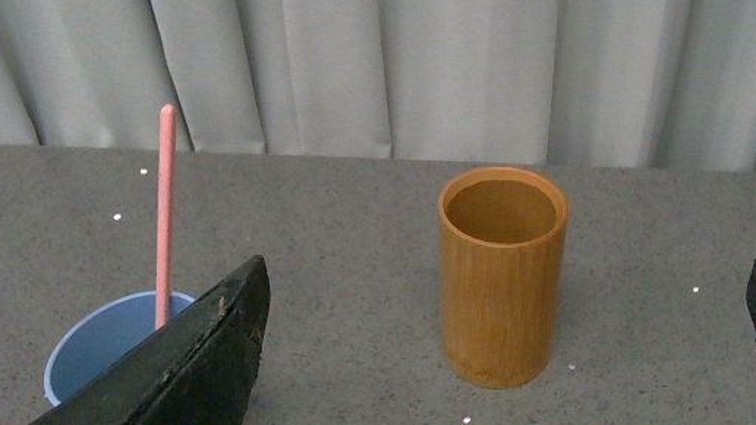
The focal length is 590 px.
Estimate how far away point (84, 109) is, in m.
0.647
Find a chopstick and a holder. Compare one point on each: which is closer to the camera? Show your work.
Chopstick: pixel (164, 213), depth ≈ 27.7 cm
Holder: pixel (503, 276), depth ≈ 34.1 cm
Comparison: 27.7 < 34.1
Closer to the camera: chopstick
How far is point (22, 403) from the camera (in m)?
0.390
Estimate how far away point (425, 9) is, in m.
0.569
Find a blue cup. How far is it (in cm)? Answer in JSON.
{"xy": [104, 345], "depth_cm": 32.2}
